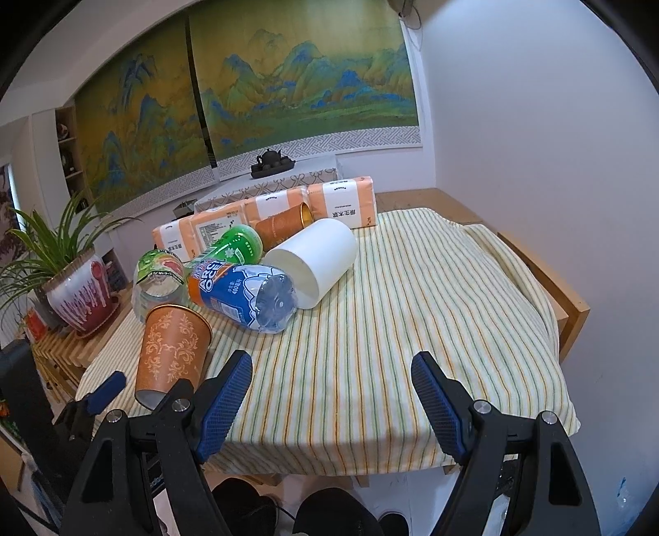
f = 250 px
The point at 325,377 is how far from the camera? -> 7.8 inches
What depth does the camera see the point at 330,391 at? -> 7.3 inches
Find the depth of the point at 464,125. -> 39.8 inches
